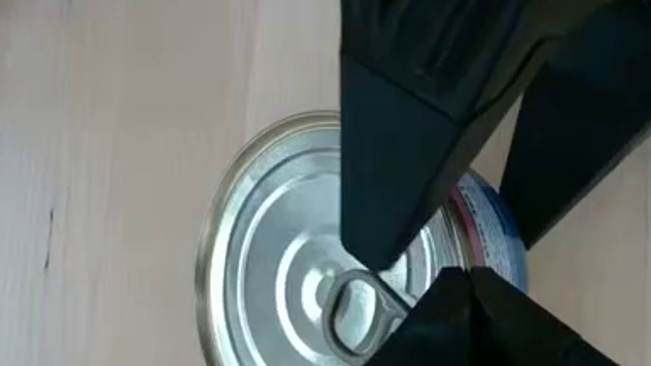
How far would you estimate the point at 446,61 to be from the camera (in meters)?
0.087

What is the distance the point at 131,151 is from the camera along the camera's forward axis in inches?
7.74

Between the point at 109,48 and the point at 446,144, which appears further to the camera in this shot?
the point at 109,48

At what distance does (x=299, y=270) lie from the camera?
13.3 cm

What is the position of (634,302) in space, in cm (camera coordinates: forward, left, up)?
(16.3, -9.9, -3.8)

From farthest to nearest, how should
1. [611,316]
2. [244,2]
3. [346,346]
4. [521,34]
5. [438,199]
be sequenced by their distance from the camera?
[244,2] → [611,316] → [346,346] → [438,199] → [521,34]

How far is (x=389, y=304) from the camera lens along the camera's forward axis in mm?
123

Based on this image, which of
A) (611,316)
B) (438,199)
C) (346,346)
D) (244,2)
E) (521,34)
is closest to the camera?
(521,34)

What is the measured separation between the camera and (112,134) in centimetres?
19.9

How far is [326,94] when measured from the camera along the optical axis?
189mm

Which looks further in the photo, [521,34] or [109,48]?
[109,48]

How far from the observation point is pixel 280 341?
0.131 meters

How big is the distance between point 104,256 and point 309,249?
0.091 metres

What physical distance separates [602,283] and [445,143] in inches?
4.29

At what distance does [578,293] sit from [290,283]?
0.096m

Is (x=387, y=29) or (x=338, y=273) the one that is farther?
(x=338, y=273)

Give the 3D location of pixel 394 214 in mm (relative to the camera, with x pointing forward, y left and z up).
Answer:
(104, -13, -6)

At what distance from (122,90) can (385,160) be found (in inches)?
5.18

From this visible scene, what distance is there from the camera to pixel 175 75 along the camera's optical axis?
0.199 m

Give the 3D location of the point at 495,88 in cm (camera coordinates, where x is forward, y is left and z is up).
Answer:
(8.5, -2.7, 1.5)

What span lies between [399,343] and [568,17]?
0.053 m

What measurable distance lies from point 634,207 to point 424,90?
11.7 cm

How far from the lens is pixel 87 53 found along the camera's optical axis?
0.206 meters
